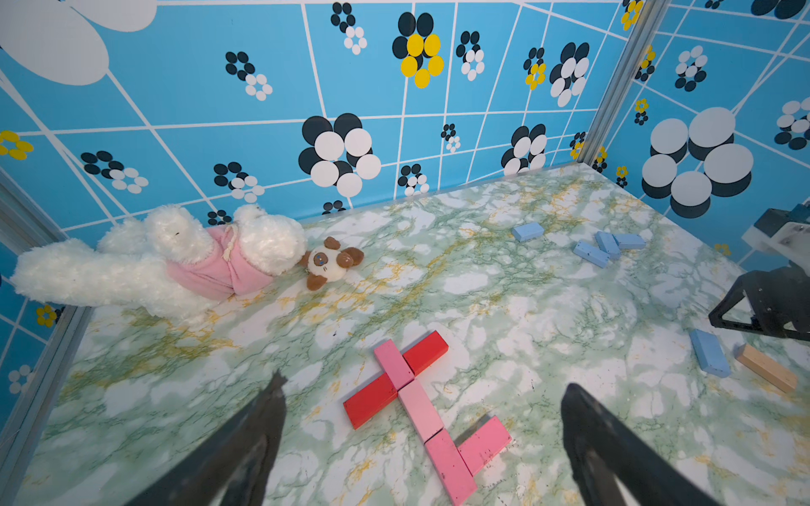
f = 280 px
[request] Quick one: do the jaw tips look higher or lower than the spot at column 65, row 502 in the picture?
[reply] higher
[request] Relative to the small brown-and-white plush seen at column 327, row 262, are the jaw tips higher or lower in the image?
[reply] lower
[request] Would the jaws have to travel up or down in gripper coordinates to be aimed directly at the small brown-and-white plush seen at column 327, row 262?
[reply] down
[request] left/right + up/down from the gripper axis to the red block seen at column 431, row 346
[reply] 2.0 cm to the right, then 22.6 cm down
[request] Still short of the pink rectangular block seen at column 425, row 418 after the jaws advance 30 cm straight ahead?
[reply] no
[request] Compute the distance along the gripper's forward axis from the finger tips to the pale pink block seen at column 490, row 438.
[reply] 13.5 cm
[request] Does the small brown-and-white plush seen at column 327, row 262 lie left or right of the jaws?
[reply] left
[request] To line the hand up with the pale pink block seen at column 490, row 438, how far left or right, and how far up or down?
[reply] 8.5 cm to the right, then 26.0 cm down
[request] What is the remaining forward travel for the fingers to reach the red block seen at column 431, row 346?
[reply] 23.5 cm
